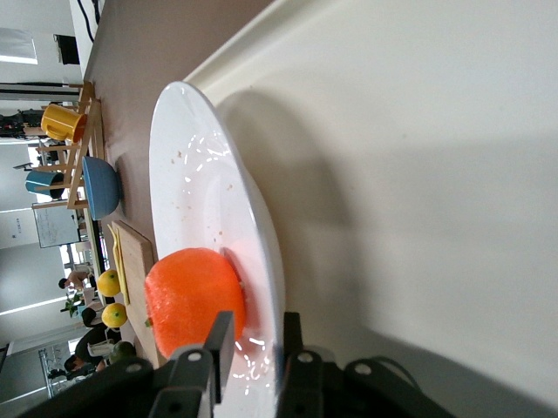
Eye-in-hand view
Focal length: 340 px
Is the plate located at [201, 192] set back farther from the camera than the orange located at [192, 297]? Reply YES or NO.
YES
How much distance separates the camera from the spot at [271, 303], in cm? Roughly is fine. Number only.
13
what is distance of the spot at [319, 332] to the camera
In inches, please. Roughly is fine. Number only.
7
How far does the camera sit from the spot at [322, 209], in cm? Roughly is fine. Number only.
16
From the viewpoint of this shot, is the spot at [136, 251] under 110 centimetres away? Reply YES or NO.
YES
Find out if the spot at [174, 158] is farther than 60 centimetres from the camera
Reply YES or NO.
NO
